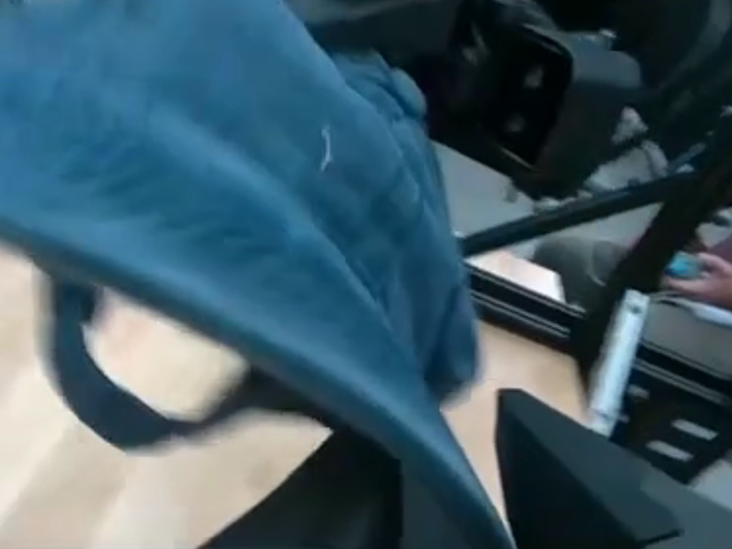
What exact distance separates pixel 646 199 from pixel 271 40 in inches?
23.00

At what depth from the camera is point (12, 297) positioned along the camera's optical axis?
19.14 inches

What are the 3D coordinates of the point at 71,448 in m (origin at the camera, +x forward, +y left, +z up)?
(0.407, 0.189, -0.112)

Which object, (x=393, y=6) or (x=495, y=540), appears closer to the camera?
(x=495, y=540)

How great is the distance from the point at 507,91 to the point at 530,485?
189mm

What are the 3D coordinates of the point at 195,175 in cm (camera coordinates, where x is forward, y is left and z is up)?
(8.7, 2.3, 1.3)

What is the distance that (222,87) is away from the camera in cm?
9.9

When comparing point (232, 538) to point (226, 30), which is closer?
point (232, 538)

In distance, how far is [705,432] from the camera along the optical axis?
0.743 metres

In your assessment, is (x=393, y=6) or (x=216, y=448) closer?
(x=393, y=6)

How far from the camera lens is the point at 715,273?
4.093ft

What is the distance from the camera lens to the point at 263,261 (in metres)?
0.085

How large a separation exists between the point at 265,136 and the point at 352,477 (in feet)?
0.180

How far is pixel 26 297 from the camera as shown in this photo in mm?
491

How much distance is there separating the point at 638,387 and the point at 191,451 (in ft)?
1.759

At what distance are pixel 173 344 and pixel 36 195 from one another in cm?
44.9

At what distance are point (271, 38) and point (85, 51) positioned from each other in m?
0.029

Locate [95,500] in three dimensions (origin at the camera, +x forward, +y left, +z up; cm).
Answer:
(38.4, 16.5, -13.8)

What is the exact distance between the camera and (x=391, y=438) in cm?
7.9

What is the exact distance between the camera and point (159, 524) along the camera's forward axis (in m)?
0.387

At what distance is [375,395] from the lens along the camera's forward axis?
0.080 metres

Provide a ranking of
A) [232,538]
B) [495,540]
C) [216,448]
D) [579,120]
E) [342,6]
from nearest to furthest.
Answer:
[232,538]
[495,540]
[342,6]
[579,120]
[216,448]

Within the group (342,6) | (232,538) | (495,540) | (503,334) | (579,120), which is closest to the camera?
(232,538)
